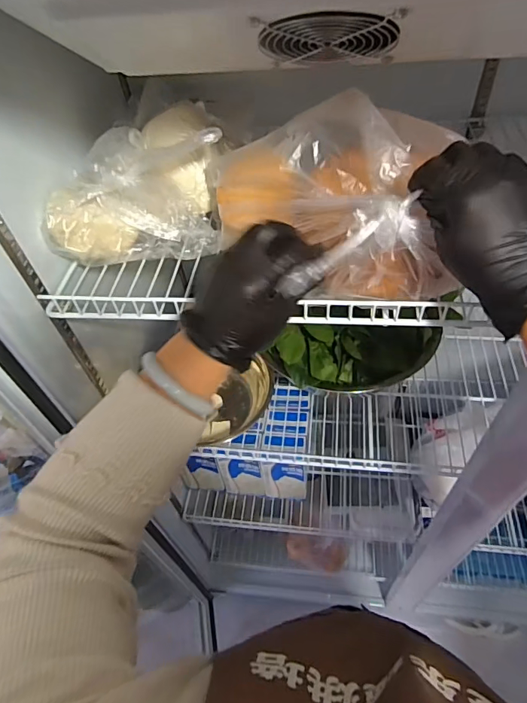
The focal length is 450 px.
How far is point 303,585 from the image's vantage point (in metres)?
1.319

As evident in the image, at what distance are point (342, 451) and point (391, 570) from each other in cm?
40.3

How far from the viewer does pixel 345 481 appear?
3.428ft

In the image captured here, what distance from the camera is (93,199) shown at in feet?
1.620

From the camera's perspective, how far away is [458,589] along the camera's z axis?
1201 millimetres

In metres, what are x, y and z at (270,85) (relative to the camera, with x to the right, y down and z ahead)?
(0.009, -0.344, 0.583)

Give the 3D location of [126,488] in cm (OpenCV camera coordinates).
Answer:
(-11.1, 11.1, 36.6)

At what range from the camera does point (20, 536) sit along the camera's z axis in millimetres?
341

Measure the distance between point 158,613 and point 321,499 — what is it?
61.5 cm

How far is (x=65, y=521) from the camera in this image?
1.142 feet

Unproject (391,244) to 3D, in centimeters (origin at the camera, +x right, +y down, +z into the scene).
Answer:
(11.0, -9.2, 38.8)

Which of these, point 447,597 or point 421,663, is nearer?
point 421,663

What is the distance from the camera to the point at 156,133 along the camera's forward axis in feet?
1.717

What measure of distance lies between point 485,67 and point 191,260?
50.5 centimetres

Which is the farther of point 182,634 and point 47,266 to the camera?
point 182,634

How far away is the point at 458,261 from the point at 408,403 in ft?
2.836

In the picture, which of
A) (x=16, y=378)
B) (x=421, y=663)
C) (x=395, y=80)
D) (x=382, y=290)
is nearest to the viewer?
(x=421, y=663)

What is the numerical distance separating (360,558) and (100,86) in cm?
124.8

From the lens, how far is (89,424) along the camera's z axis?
1.252 feet

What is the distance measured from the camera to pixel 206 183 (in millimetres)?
540

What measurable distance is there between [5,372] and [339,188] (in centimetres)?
38.1

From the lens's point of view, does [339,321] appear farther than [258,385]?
No

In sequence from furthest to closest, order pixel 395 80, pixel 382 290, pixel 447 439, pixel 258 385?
pixel 447 439, pixel 258 385, pixel 395 80, pixel 382 290
